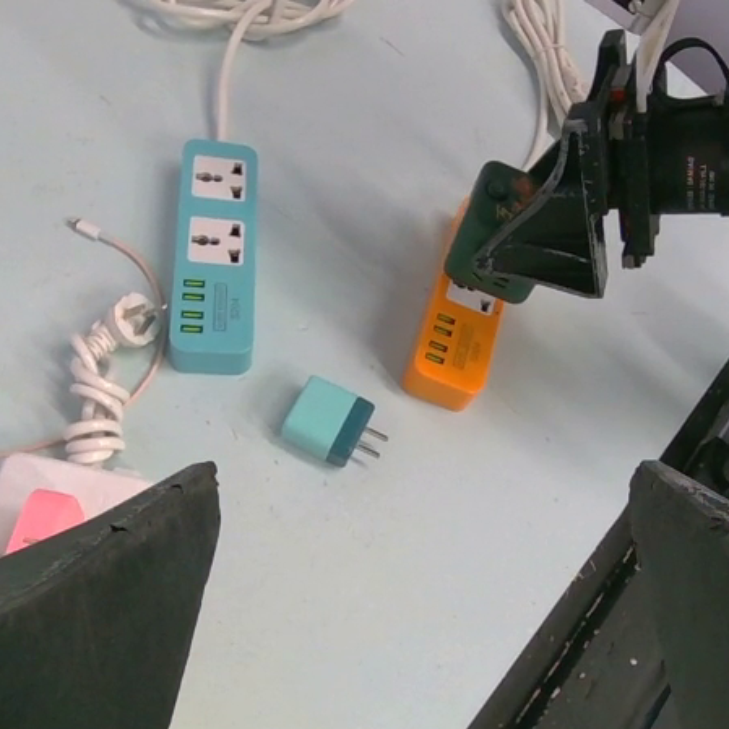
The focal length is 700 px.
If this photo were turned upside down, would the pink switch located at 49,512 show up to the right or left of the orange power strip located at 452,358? Right.
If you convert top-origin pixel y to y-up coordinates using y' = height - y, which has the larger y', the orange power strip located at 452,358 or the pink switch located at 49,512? The orange power strip.
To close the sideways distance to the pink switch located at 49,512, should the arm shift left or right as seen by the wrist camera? Left.
